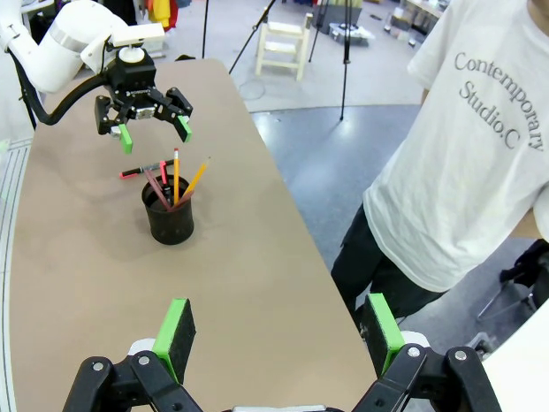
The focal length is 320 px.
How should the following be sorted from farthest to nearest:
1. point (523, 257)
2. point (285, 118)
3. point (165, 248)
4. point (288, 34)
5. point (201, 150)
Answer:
point (288, 34) > point (285, 118) > point (523, 257) > point (201, 150) > point (165, 248)

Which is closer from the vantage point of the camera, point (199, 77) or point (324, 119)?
point (199, 77)

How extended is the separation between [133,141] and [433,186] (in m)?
0.672

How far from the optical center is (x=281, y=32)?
2.573m

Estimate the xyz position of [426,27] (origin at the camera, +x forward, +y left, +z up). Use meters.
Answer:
(4.703, -2.736, 3.226)

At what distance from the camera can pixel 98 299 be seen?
1.531 ft

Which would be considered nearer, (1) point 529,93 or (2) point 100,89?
(1) point 529,93

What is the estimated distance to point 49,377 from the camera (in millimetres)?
363

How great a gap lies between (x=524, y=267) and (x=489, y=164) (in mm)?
1711

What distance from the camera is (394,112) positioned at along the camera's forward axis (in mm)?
2760

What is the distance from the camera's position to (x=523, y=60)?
1.107ft

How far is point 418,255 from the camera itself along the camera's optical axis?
65.7 cm

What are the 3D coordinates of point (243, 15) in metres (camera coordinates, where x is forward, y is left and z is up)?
(3.789, 0.412, 2.571)

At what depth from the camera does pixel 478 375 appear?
7.5cm

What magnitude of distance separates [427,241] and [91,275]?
0.658 metres

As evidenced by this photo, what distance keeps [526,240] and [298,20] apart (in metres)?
3.810

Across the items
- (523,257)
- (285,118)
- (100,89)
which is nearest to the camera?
(100,89)

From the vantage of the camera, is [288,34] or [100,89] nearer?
[100,89]

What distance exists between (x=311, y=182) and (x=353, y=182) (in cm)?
29.1

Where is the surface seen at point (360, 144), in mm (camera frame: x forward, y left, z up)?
(2355, -652, 469)

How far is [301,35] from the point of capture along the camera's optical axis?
8.527ft

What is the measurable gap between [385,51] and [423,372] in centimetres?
454.1

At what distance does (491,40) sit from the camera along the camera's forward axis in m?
0.380
